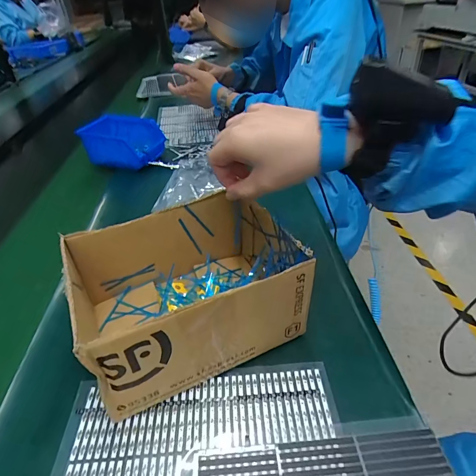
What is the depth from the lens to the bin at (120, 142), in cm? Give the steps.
Edge pixels: (75, 132), (165, 141)
Real size parallel to the image plane ~ 18.6 cm
Apparent size = sqrt((165 - 75)**2 + (141 - 132)**2) = 90 px
Focal length ~ 340 px
Distance = focal length * real size / apparent size = 340 * 18.6 / 90 = 70.3 cm
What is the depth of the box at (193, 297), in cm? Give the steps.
Edge pixels: (76, 359), (309, 249)
Real size parallel to the image plane ~ 25.9 cm
Apparent size = sqrt((309 - 76)**2 + (359 - 249)**2) = 258 px
Distance = focal length * real size / apparent size = 340 * 25.9 / 258 = 34.1 cm
